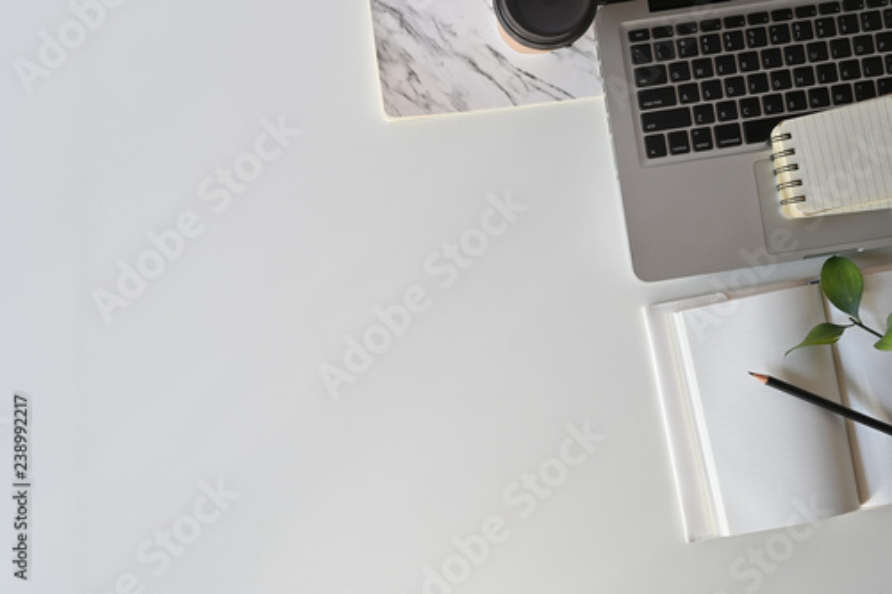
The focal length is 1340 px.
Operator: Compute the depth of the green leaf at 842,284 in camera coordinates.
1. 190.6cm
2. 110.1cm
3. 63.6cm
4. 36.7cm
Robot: 2. 110.1cm
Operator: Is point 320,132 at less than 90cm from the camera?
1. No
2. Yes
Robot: 1. No
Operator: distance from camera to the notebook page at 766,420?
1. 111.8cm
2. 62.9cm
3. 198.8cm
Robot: 1. 111.8cm
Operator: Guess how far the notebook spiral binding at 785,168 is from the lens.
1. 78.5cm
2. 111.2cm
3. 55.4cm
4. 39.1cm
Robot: 2. 111.2cm
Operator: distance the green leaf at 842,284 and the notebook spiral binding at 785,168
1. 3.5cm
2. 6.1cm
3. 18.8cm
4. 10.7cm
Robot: 4. 10.7cm
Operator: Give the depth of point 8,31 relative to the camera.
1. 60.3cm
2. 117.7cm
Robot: 2. 117.7cm
